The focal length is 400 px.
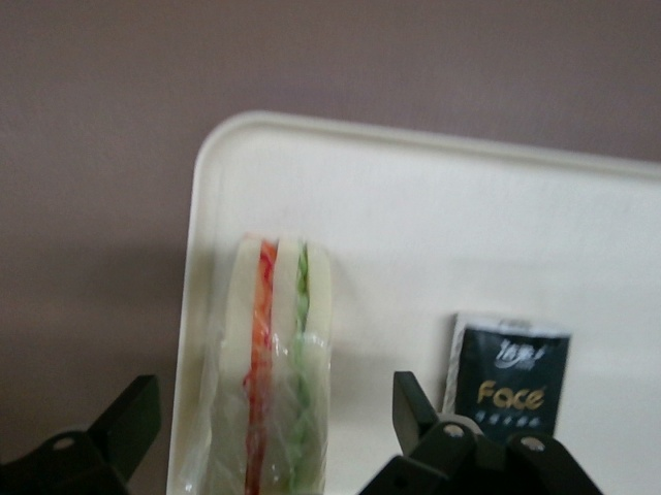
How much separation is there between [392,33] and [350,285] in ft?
0.448

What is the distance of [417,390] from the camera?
135 millimetres

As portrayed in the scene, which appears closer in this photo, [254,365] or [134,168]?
[254,365]

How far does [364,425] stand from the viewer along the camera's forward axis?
0.229 m

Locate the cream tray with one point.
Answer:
[413, 226]

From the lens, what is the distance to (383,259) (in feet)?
0.724

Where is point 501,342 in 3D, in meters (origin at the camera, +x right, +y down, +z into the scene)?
(0.086, 0.046, 0.205)

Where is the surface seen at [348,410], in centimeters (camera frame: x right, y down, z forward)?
(0.9, 9.0, 22.8)

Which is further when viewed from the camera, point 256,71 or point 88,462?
point 256,71

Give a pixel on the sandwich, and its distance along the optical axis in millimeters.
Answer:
(271, 340), 176 millimeters

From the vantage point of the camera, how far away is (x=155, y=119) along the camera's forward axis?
0.712 ft

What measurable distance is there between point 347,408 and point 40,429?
0.181 m

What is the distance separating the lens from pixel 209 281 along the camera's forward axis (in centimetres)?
22.3

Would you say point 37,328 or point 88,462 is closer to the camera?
point 88,462

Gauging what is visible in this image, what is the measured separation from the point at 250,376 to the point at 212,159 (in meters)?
0.117

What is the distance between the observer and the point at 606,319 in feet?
0.727

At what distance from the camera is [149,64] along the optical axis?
21.4cm

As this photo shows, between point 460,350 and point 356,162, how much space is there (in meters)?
0.115

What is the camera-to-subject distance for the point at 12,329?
229 millimetres
